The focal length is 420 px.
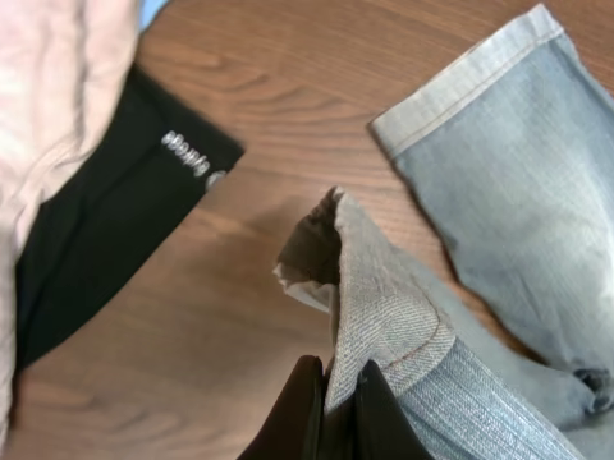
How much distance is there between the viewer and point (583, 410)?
34.5cm

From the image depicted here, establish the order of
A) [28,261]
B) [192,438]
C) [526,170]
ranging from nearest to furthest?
[28,261]
[192,438]
[526,170]

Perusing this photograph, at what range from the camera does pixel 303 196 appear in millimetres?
343

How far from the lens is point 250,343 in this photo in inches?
13.28

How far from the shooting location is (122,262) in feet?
1.057

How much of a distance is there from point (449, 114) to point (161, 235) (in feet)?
0.848

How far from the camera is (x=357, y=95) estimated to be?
349 mm

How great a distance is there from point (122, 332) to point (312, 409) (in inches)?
11.85

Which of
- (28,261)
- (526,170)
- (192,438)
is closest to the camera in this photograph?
(28,261)

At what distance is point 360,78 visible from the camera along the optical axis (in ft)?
1.145

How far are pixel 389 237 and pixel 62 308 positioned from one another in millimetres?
255

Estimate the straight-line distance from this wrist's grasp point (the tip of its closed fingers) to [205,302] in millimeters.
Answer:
257

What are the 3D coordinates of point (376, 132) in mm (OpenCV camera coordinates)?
(59, -83, 348)

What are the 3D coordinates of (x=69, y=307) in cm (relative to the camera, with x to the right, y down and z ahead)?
(-17.3, 5.7, 31.7)

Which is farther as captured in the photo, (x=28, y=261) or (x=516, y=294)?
(x=516, y=294)

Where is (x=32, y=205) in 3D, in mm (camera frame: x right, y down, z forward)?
(-190, -17, 303)

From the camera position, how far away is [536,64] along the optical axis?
14.20 inches

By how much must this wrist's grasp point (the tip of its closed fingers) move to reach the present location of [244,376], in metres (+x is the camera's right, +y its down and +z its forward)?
(-0.056, 0.083, 0.242)

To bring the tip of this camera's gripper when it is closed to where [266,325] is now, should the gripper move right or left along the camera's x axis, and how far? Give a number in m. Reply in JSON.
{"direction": "left", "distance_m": 0.039}

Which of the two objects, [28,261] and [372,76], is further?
[372,76]

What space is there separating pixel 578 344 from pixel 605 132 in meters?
0.197

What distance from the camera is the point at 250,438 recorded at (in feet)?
1.101

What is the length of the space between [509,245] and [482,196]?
0.049 m

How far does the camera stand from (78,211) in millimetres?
311

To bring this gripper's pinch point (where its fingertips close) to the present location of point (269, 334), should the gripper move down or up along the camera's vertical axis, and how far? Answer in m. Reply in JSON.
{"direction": "down", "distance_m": 0.050}

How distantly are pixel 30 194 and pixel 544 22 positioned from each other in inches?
17.47
